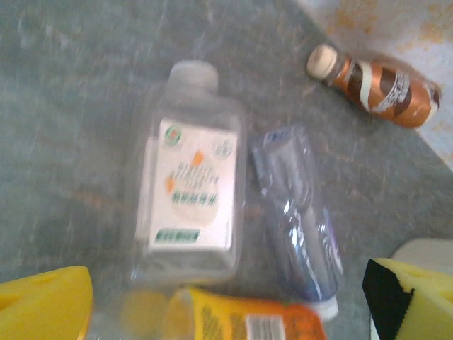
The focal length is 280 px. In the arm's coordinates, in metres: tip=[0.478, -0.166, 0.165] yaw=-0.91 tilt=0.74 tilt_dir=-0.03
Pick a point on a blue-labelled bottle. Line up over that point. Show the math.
Blue-labelled bottle: pixel (297, 219)
Going straight down, the gripper lands at: (151, 238)
Gap right in the image ≈ 0.131 m
Gap up in the image ≈ 0.005 m
Image right, in the arm's axes = (cos(yaw), sin(yaw)) = (cos(-0.91), sin(-0.91)) = (0.614, -0.790)
Image up, in the arm's axes = (-sin(yaw), cos(yaw)) = (0.790, 0.614)
Move = gap right × image right + gap up × image up = 0.131 × (0.614, -0.790) + 0.005 × (0.790, 0.614) = (0.084, -0.100) m
Goal = tip + move = (0.478, -0.166) + (0.084, -0.100) = (0.562, -0.266) m
Length of the move = √(0.084² + (-0.100)²) = 0.131 m
Lined up already (within 0.02 m)? 0.131 ≥ 0.02, so no
